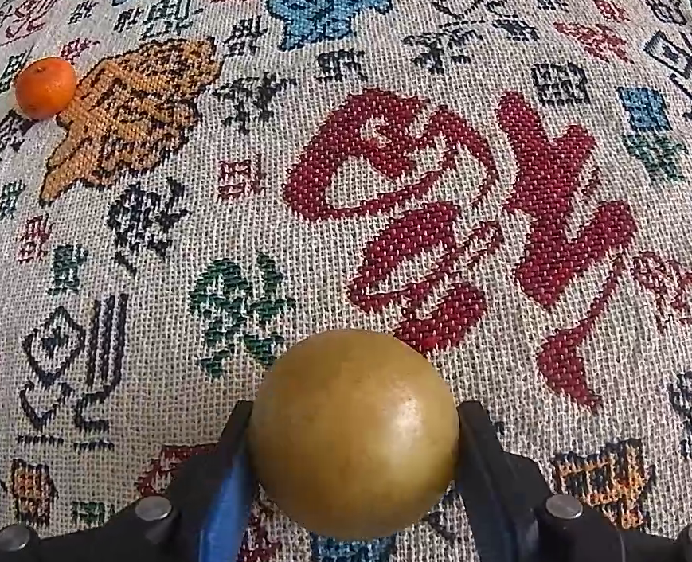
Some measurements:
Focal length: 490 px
The spot at pixel column 145, row 404 appears at a camera distance of 14.5 centimeters.
The spot at pixel column 482, row 195 appears at a camera distance of 16.1 centimeters.
The spot at pixel column 471, row 421 appears at a camera distance of 10.4 centimeters.
The spot at pixel column 244, row 506 appears at a camera distance of 9.2 centimeters.
The spot at pixel column 484, row 35 appears at a camera distance of 18.6 centimeters.
The spot at pixel column 187, row 431 appears at a camera distance of 14.1 centimeters.
